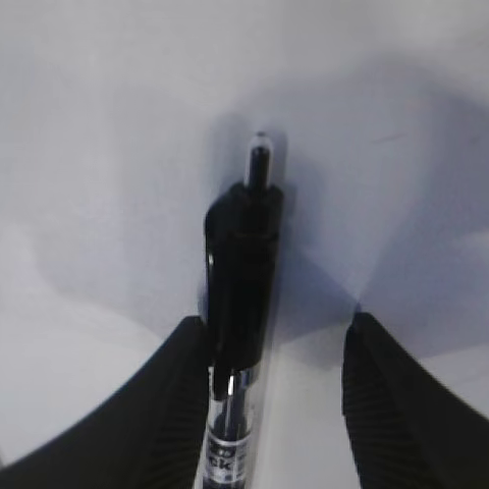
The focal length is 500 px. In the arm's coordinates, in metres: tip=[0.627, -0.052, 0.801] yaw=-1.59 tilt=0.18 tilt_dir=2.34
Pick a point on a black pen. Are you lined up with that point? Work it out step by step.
Black pen: at (242, 265)
Where the gripper would land: (272, 330)
Gap right in the image: about -0.005 m
Gap up in the image: about 0.023 m
Image right, in the arm's axes = (cos(yaw), sin(yaw)) = (cos(-1.59), sin(-1.59)) = (-0.019, -1.000)
Image up, in the arm's axes = (-sin(yaw), cos(yaw)) = (1.000, -0.019)
Move = gap right * image right + gap up * image up = -0.005 * (-0.019, -1.000) + 0.023 * (1.000, -0.019) = (0.023, 0.005) m
Goal = tip + move = (0.627, -0.052) + (0.023, 0.005) = (0.650, -0.047) m
Distance to move = sqrt(0.023^2 + 0.005^2) = 0.024 m
Lined up (within 0.02 m)? 0.024 >= 0.02, so no
